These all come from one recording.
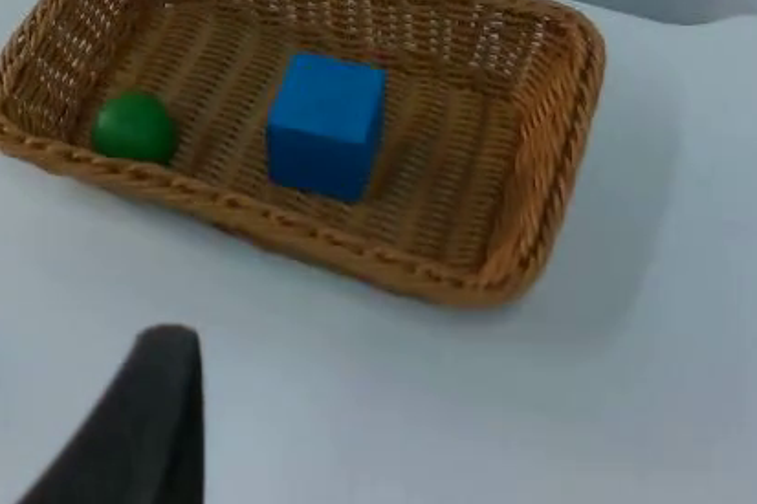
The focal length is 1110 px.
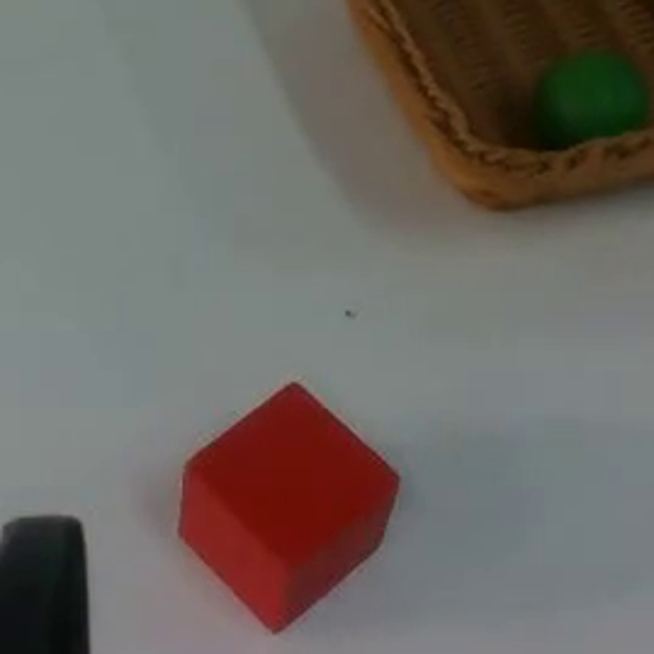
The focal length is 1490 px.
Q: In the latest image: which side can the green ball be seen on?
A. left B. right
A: B.
